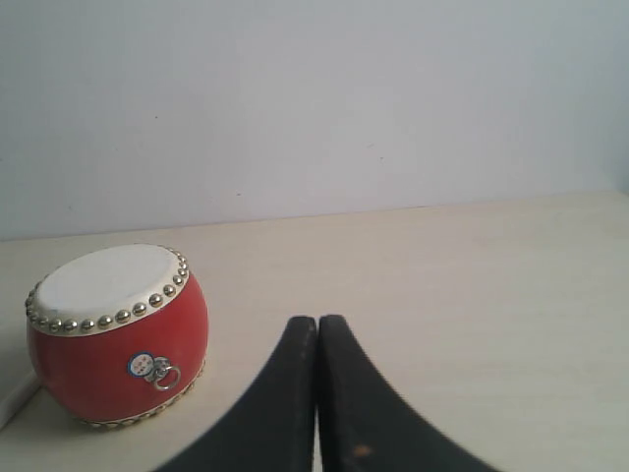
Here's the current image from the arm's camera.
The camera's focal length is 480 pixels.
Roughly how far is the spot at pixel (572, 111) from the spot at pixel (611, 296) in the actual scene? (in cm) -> 28.0
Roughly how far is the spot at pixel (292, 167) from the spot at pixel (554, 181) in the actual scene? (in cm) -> 37.3
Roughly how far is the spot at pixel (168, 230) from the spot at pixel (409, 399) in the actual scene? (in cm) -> 45.5
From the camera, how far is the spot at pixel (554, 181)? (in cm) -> 69.3
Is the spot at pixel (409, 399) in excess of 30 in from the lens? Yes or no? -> no
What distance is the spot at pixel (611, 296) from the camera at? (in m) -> 0.478
